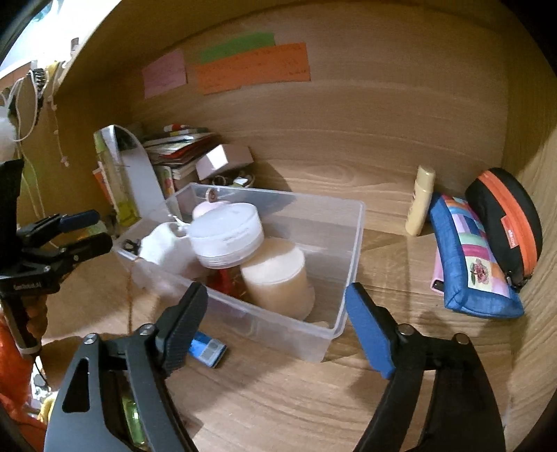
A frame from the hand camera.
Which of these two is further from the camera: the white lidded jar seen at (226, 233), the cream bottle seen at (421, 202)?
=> The cream bottle
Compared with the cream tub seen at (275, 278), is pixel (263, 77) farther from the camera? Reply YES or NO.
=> YES
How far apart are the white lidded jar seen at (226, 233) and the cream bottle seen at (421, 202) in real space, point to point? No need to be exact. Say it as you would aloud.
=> Twenty-five centimetres
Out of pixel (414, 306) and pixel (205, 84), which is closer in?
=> Pixel (414, 306)
